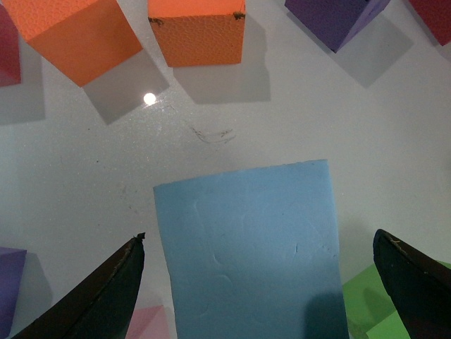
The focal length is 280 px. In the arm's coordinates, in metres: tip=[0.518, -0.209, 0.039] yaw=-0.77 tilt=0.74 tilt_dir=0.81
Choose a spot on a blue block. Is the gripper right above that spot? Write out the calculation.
Blue block: at (249, 236)
Spot straight below the gripper: (249, 232)
Gap right in the image ≈ -0.001 m
Gap up in the image ≈ -0.001 m
Image right, in the arm's axes = (cos(yaw), sin(yaw)) = (cos(-0.77), sin(-0.77)) = (0.718, -0.696)
Image up, in the arm's axes = (-sin(yaw), cos(yaw)) = (0.696, 0.718)
Move = gap right × image right + gap up × image up = -0.001 × (0.718, -0.696) + (-0.001) × (0.696, 0.718) = (-0.001, 0.000) m
Goal = tip + move = (0.518, -0.209) + (-0.001, 0.000) = (0.517, -0.209) m
Length of the move = √((-0.001)² + 0.000²) = 0.001 m
Lined up (within 0.02 m)? 0.001 < 0.02, so yes
